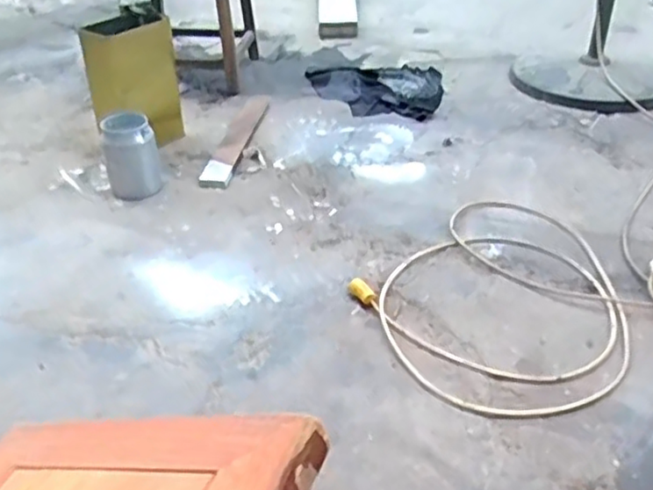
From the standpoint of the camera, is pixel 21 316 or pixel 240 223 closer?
pixel 21 316

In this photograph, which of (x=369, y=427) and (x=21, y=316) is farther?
(x=21, y=316)

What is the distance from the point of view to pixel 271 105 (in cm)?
158.1

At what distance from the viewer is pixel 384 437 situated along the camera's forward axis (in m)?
0.804

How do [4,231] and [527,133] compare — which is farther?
[527,133]

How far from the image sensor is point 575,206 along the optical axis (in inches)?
48.33

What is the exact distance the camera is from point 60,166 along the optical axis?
1326mm

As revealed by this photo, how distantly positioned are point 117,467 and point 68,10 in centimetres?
211.3

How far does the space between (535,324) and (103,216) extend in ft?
2.407

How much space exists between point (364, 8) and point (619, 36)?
730 mm

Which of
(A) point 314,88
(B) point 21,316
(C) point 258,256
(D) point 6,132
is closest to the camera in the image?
(B) point 21,316

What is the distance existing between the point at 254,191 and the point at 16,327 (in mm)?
480

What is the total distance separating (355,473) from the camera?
0.774 meters

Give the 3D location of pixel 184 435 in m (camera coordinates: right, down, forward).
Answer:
(-0.074, 0.099, 0.353)

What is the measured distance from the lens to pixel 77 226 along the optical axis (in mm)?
1152

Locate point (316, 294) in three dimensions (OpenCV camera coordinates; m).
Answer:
(-0.015, 0.074, 1.009)

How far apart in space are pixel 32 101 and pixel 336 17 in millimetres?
892

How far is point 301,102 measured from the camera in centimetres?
158.7

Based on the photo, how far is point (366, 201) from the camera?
124.3cm

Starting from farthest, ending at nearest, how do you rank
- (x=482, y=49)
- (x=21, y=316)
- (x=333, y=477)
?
(x=482, y=49) → (x=21, y=316) → (x=333, y=477)

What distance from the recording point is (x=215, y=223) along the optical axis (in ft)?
3.847

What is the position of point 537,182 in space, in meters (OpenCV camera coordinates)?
(0.393, -0.117, 1.265)

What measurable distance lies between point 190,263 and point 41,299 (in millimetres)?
222
